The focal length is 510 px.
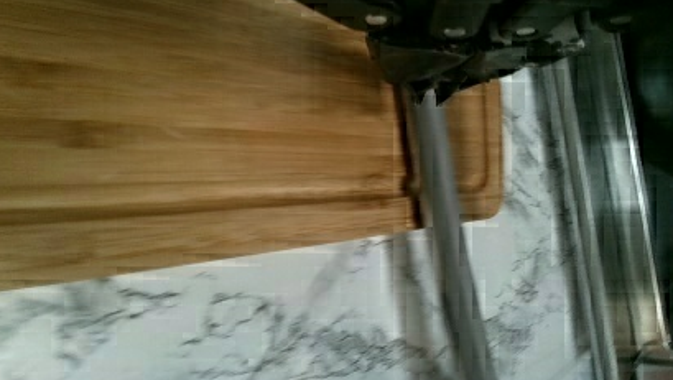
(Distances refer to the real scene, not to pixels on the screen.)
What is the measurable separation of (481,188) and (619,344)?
0.172 metres

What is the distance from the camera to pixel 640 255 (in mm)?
329

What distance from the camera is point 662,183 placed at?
380 mm

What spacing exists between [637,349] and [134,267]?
325 mm

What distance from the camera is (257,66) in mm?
173

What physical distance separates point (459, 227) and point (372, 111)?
6.0 centimetres

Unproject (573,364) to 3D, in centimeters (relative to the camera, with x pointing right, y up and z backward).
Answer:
(16.1, -11.8, -34.6)

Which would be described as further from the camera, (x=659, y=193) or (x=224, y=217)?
(x=659, y=193)

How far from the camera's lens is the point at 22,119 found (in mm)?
125

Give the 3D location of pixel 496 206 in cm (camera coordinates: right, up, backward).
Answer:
(8.3, -0.9, -26.3)

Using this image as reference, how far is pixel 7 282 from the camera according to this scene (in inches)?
4.73

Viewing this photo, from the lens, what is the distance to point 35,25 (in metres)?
0.129

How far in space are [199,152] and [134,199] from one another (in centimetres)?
2.5

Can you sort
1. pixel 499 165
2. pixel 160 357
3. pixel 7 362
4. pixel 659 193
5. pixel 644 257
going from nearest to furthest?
pixel 7 362 → pixel 160 357 → pixel 499 165 → pixel 644 257 → pixel 659 193

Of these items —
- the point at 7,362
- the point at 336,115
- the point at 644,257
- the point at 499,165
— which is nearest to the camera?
the point at 7,362

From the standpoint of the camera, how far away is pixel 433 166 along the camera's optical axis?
0.210m

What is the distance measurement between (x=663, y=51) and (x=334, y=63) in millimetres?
241

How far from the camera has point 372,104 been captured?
209 millimetres

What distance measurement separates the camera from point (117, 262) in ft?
0.448

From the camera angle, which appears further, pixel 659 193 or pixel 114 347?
pixel 659 193

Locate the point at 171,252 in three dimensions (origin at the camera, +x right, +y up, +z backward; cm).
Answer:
(-4.7, -1.8, -14.6)

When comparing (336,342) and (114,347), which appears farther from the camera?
(336,342)

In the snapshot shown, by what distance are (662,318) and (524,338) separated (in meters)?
0.096
